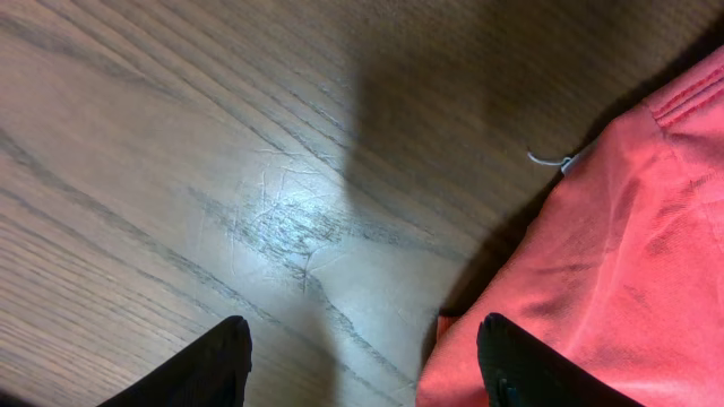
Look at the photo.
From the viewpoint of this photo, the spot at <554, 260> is 15.9 cm away.
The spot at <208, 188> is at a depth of 16.3 cm.
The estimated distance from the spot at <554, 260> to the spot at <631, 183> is 4.3 cm.
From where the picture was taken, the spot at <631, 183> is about 14.6 cm away.
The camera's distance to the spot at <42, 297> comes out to 18.5 cm.
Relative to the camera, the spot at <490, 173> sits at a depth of 15.3 cm.
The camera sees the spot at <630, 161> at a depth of 14.3 cm.
